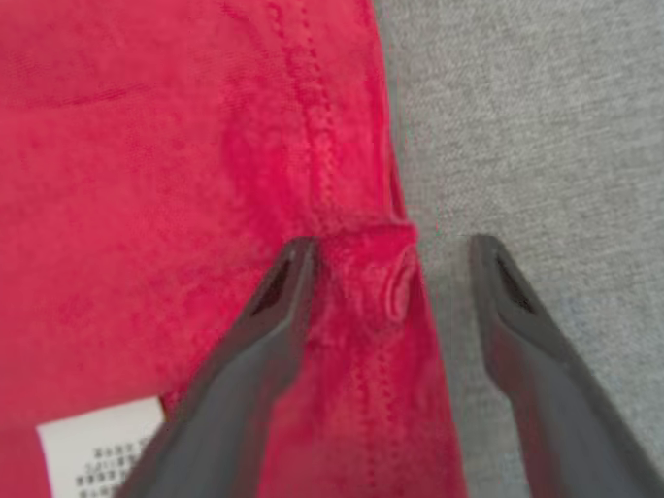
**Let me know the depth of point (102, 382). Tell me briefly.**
In camera coordinates, point (102, 382) has a depth of 10.4 cm.

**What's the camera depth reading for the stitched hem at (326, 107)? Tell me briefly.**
The range from the camera to the stitched hem at (326, 107) is 9.6 cm.

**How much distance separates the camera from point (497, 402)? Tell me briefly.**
Measured from the camera, point (497, 402) is 9.9 cm away.

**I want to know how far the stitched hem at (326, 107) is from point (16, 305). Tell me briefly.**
Measured in 3D, the distance from the stitched hem at (326, 107) to point (16, 305) is 7.7 cm.

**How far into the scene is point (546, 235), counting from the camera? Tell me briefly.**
Seen from the camera, point (546, 235) lies at a depth of 9.4 cm.

